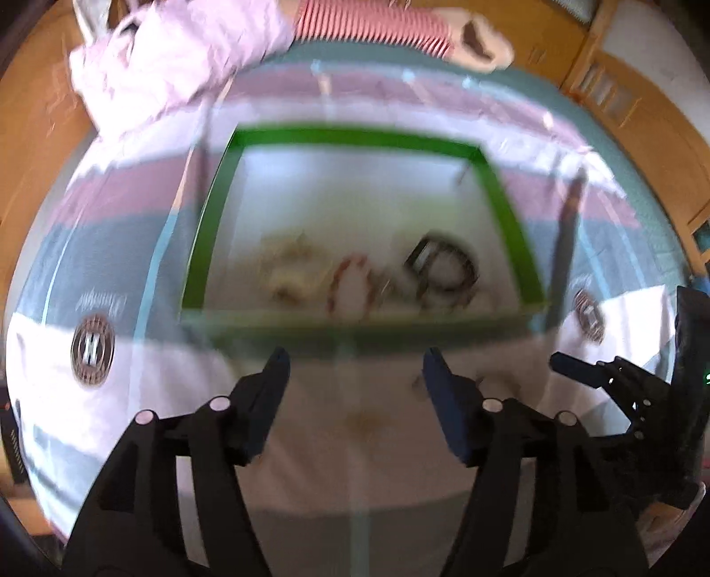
> At what distance from the camera does the green-rimmed box near (213, 221) appear, in inches? Roughly is fine. Digits only.
8
> Next, the distance between the green-rimmed box near (213, 221) and the point at (214, 432). (Unit: inches) Roughly is fine. Digits only.
7
> Distance from the point at (549, 409) to the point at (373, 436), in inches? Roughly is fine. Digits only.
8
> Which sits closer to the camera, the point at (252, 283) or the point at (511, 112), in this frame?
point at (252, 283)
